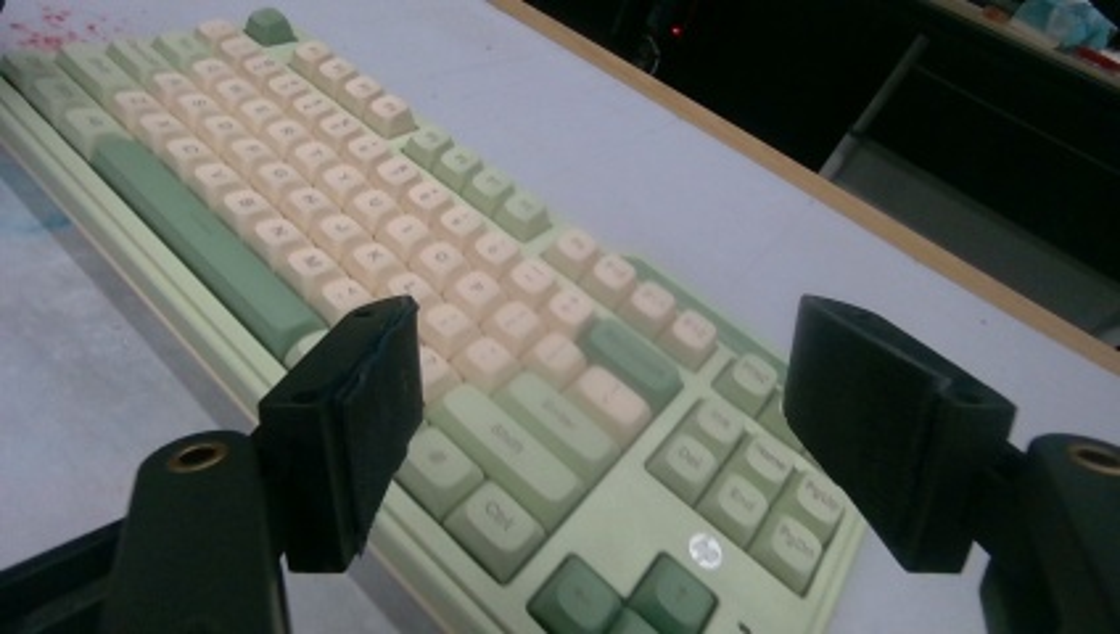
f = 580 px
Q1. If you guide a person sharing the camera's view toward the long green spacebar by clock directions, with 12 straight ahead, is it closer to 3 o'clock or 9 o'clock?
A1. 9 o'clock

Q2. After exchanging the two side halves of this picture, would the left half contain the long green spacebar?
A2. No

